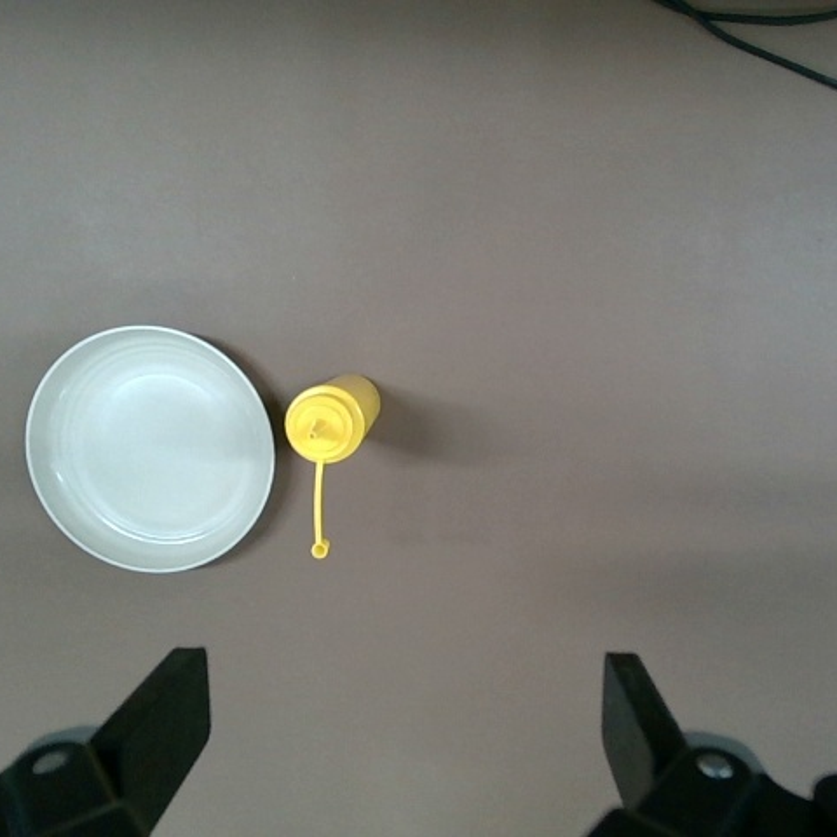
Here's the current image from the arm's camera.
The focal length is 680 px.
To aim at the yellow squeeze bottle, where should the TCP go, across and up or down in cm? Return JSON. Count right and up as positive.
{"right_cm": -6.1, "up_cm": 3.4}
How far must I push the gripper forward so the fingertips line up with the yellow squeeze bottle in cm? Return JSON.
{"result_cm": 23.9}
